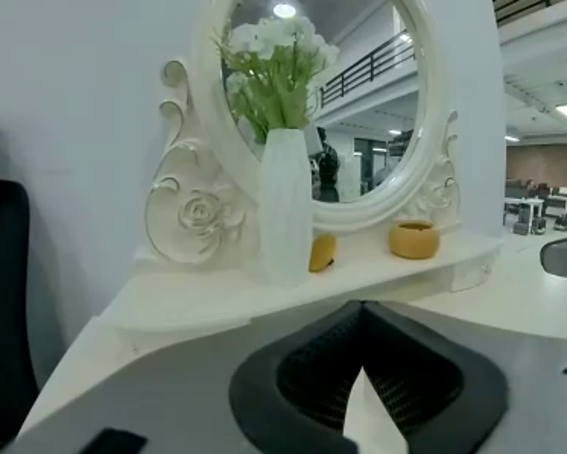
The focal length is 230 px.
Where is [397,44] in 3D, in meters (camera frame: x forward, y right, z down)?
(0.390, 0.243, -0.435)

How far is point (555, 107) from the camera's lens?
72.33 inches

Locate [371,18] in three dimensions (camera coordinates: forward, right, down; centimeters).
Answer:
(36.5, 16.7, -47.4)

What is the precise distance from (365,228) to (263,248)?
20.8 cm

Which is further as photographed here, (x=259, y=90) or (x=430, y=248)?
(x=430, y=248)

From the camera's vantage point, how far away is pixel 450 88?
392 mm

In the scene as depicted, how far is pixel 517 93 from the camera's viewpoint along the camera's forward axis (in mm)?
2056

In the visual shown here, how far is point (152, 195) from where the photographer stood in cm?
33.8

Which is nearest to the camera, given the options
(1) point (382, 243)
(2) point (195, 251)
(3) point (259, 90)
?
(3) point (259, 90)

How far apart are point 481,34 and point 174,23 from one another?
892 millimetres

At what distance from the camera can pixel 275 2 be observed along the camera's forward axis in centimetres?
32.9

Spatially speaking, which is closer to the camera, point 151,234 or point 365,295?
point 151,234

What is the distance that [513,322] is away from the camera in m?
0.256

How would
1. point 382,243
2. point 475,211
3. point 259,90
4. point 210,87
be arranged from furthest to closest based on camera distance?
point 475,211 > point 382,243 > point 210,87 > point 259,90

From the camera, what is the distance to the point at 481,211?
1.763ft

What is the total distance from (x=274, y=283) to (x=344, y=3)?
1.872ft

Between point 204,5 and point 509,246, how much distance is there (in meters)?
4.765

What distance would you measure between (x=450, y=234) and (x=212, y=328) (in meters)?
0.540

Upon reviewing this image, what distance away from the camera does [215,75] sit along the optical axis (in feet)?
1.005

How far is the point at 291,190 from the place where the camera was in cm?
28.5

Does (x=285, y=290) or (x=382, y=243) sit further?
(x=382, y=243)

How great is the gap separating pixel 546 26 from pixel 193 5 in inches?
123.82

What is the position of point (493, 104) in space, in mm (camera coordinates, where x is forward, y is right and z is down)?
(472, 671, -402)
